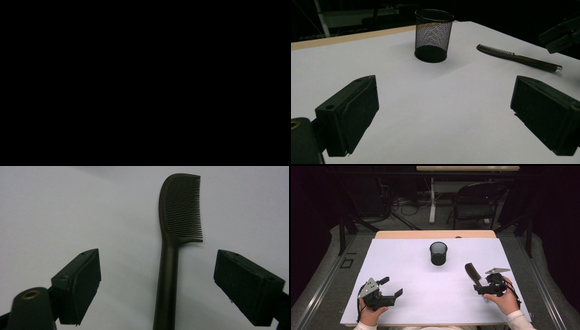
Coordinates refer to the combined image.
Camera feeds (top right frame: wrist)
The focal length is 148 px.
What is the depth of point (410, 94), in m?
0.258
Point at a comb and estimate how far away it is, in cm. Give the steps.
Position in the image: (518, 57)
Edge pixels: (476, 47), (561, 70)
Size in the image = sqrt((561 - 476)^2 + (70 - 47)^2) = 88 px
True size: about 23.4 cm
Distance = focal length * true size / size in the image = 148 * 23.4 / 88 = 39.4 cm
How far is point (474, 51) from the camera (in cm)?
42.8
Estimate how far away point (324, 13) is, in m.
1.327
